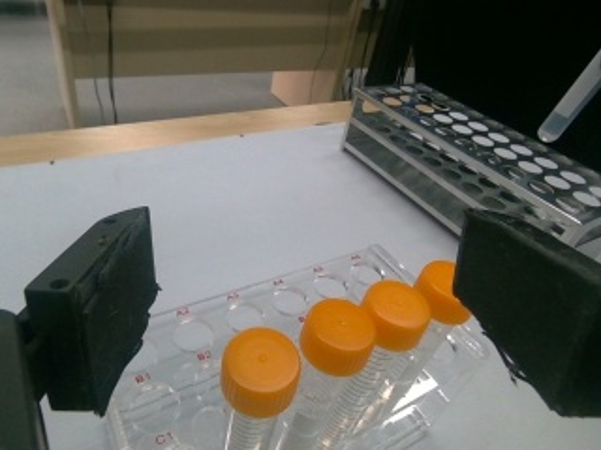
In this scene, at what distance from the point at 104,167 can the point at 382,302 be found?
12.92 inches

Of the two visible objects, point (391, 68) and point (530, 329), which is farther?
point (391, 68)

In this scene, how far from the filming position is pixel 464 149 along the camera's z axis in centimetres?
35.7

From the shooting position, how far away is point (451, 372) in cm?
18.0

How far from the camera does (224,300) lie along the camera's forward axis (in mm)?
183

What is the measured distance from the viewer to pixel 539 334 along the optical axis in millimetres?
77

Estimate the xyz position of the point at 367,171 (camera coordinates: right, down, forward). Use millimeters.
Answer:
(70, -58, 447)

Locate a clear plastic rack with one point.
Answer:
(278, 302)

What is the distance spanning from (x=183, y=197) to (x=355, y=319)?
26.8 centimetres

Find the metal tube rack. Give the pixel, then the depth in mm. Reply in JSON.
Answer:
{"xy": [506, 158], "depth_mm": 352}

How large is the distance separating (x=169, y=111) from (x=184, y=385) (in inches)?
83.11

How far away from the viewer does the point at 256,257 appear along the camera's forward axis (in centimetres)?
31.2

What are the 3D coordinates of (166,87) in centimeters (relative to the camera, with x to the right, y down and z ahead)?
(-78.0, -80.1, 229.7)

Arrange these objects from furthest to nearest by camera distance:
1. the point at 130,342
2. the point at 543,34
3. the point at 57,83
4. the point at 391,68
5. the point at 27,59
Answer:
the point at 27,59
the point at 57,83
the point at 391,68
the point at 543,34
the point at 130,342

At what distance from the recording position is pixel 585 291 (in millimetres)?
68

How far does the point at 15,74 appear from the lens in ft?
7.124

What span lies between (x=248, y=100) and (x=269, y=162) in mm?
2052

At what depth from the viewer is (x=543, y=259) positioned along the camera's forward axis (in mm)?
76
